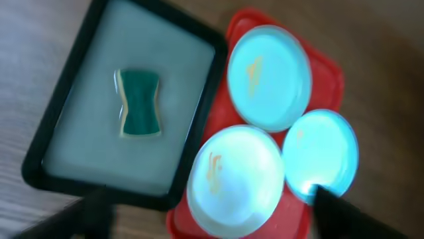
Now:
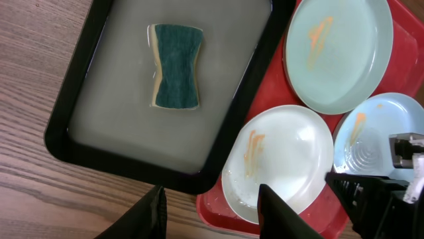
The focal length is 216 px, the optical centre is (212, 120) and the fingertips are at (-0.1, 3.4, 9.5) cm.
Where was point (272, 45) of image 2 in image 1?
[216, 80]
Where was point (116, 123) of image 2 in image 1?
[88, 153]
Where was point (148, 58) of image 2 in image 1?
[115, 97]
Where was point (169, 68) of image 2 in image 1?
[134, 103]
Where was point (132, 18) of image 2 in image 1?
[101, 67]
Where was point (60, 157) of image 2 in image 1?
[36, 186]
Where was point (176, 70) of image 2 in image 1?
[139, 104]
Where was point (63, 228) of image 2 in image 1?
out of view
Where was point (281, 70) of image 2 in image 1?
[228, 98]
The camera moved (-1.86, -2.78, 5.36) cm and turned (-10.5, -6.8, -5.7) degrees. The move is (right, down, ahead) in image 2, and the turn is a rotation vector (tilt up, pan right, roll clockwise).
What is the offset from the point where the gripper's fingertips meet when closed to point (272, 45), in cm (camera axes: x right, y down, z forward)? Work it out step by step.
In image 1: (216, 80)
Lens distortion: small
With the camera's turn undone = (216, 80) rotated by (10.5, 6.8, 5.7) degrees = (249, 38)
Disparity in x = 249 - 272 = -23 px
Pixels from centre = 249 - 212 = 37 px
Depth = (focal length * move right - pixels from centre * move ahead) / disparity = (216 * (-1.86) - 37 * 5.36) / (-23) = (-401.76 - 198.32) / (-23) = -600.08 / (-23) = 26.1 cm
Right of the camera = (x - centre x) * depth / focal length = (272 - 212) * 26.1 / 216 = 7.2 cm
Down from the camera = (y - centre y) * depth / focal length = (45 - 120) * 26.1 / 216 = -9.1 cm
From the fingertips = (right, down, depth) - fingertips = (7.2, -9.1, 26.1) - (-0.1, 3.4, 9.5) = (7.3, -12.5, 16.6) cm
Would closing now pinch that exact spot? no
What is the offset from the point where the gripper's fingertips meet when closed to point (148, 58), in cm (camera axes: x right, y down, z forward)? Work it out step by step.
In image 1: (115, 97)
Lens distortion: small
With the camera's turn undone = (115, 97) rotated by (10.5, 6.8, 5.7) degrees = (146, 49)
Disparity in y = 49 - 58 = -9 px, too small to triangulate
Depth by eye ~ 24.6 cm
Right of the camera = (x - centre x) * depth / focal length = (148 - 212) * 24.6 / 216 = -7.3 cm
Down from the camera = (y - centre y) * depth / focal length = (58 - 120) * 24.6 / 216 = -7.1 cm
From the fingertips = (right, down, depth) - fingertips = (-7.3, -7.1, 24.6) - (-0.1, 3.4, 9.5) = (-7.2, -10.5, 15.1) cm
Would closing now pinch that exact spot? no
